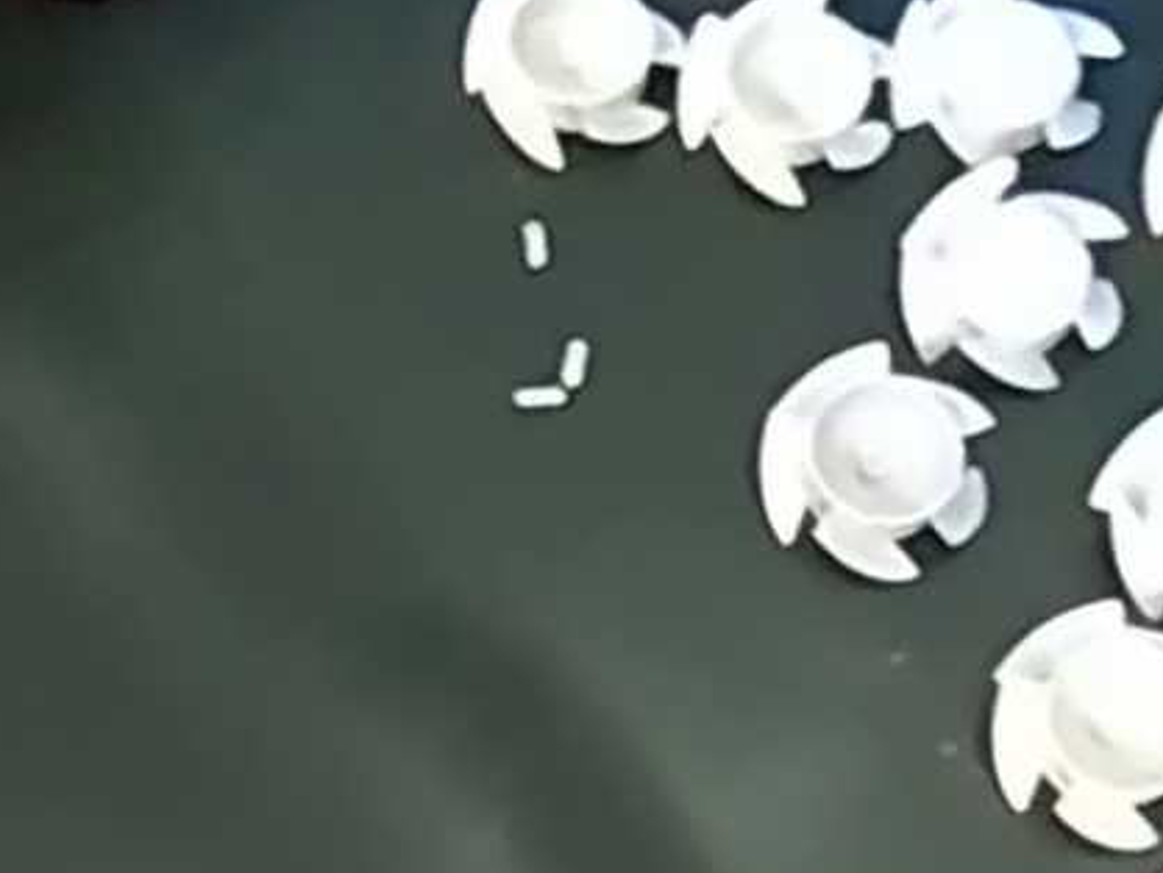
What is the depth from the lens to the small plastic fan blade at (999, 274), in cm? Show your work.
Edge pixels: (1009, 157), (1011, 387)
True span across the line of sight ≈ 4.3 cm
Span in pixels = sqrt((1011 - 1009)^2 + (387 - 157)^2) = 230 px
Focal length ≈ 2020 px
Depth = focal length * true span / span in pixels = 2020 * 4.3 / 230 = 37.8 cm
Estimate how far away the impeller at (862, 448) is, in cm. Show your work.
Edge pixels: (880, 342), (880, 583)
True span across the line of sight ≈ 4.4 cm
Span in pixels = 583 - 342 = 241 px
Depth = focal length * true span / span in pixels = 2020 * 4.4 / 241 = 36.9 cm
